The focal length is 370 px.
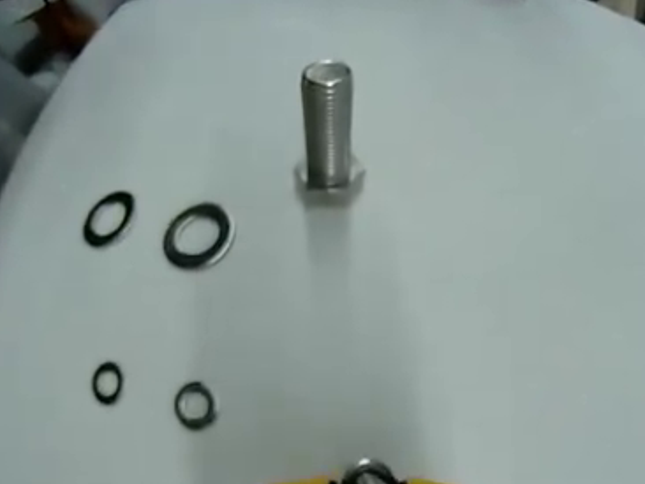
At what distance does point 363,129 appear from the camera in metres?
0.205

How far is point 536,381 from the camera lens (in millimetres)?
129

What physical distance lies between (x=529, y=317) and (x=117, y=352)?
0.185 metres

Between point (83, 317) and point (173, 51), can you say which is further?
point (173, 51)

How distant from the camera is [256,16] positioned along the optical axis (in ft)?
0.980

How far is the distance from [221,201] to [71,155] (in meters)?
0.140

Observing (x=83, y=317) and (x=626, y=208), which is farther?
(x=626, y=208)

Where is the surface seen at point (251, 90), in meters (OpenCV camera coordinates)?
(-0.048, -0.101, 0.230)

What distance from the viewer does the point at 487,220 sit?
17.0cm

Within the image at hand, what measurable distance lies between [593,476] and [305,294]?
0.495 feet

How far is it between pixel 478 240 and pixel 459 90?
4.80 inches

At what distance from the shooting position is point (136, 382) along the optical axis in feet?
0.449

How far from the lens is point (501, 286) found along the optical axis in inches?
5.99

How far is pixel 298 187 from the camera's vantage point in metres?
0.184

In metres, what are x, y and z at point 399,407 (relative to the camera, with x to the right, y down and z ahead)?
(0.029, 0.062, 0.128)

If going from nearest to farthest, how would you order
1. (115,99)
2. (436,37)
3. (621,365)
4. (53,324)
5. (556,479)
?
(556,479) < (621,365) < (53,324) < (115,99) < (436,37)

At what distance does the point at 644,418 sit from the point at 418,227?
0.148 m

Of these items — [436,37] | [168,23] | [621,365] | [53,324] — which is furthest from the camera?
[168,23]

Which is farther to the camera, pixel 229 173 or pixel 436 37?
pixel 436 37

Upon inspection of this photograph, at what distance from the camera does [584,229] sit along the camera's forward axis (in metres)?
0.168

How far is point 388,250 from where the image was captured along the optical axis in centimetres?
16.3

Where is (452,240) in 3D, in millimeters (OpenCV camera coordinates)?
(59, -2, 165)

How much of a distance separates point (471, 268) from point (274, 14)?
0.288 meters
